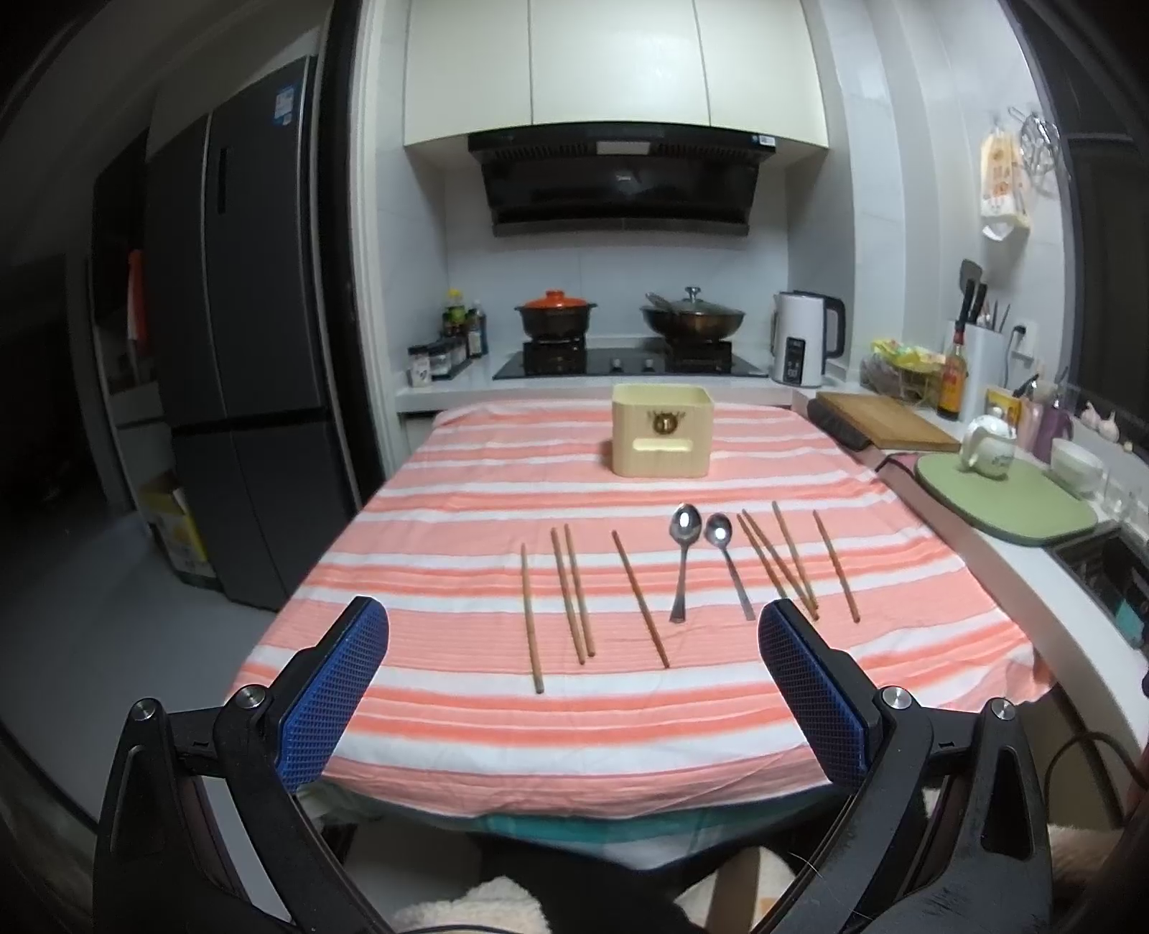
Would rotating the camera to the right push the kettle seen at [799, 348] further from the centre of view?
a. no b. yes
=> a. no
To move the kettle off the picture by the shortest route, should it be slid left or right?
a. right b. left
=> a. right
